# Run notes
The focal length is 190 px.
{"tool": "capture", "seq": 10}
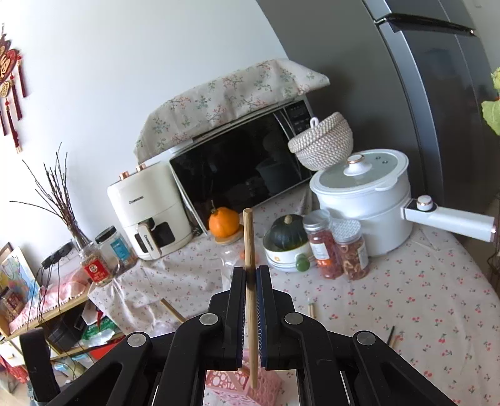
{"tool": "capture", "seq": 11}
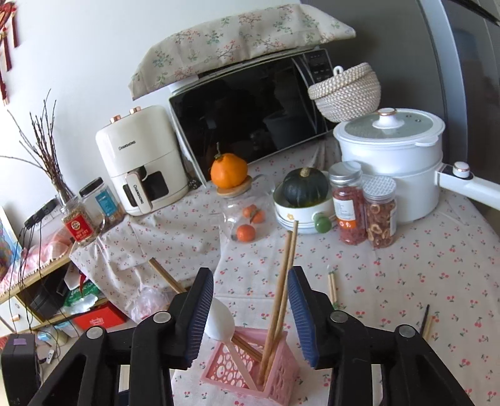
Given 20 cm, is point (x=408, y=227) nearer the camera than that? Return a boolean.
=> False
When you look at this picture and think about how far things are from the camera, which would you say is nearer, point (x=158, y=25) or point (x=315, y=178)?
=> Point (x=315, y=178)
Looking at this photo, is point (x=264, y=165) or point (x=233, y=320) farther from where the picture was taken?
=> Point (x=264, y=165)
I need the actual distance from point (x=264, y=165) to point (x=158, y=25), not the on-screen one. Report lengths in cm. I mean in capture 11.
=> Around 68 cm
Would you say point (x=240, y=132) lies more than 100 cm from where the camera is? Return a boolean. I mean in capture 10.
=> False
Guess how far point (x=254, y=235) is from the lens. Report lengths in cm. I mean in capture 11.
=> Around 53 cm
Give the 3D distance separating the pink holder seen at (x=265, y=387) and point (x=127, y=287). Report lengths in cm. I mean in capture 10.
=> Around 62 cm
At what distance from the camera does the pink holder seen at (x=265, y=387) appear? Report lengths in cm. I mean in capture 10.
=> Around 26 cm
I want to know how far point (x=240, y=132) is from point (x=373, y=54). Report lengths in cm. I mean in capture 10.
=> Around 46 cm
